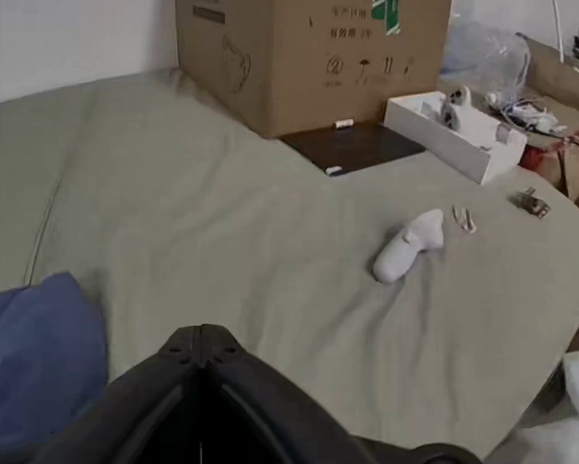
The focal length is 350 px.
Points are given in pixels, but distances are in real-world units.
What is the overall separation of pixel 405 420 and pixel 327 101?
58.5 centimetres

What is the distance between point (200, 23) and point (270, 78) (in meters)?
0.36

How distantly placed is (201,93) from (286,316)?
671 mm

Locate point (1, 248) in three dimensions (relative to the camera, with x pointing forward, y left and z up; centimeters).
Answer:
(34.7, 36.8, -3.5)

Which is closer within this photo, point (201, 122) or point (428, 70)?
point (201, 122)

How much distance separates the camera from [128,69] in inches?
36.56

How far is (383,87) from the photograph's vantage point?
2.428ft

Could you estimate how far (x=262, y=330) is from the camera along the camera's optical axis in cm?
34.2

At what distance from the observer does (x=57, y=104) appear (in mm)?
719

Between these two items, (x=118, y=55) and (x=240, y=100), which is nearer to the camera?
(x=240, y=100)

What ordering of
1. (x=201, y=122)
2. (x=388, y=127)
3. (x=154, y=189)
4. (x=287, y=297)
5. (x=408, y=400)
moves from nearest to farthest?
(x=408, y=400) → (x=287, y=297) → (x=154, y=189) → (x=201, y=122) → (x=388, y=127)

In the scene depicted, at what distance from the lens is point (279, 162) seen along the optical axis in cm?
58.9

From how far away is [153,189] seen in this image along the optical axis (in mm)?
488

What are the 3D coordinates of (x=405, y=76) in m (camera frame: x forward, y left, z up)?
(0.758, -0.293, 0.352)

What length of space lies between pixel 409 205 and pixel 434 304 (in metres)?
0.19

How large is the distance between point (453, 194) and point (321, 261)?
30.8cm

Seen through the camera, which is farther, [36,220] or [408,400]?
[36,220]

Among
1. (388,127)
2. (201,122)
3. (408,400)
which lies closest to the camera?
(408,400)

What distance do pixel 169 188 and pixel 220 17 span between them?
44.7cm

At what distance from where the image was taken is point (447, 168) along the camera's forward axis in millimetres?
649

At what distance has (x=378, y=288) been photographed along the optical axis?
0.40 m

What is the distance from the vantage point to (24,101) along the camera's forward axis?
730mm

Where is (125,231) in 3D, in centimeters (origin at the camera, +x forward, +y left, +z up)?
(41.3, 20.8, -0.3)
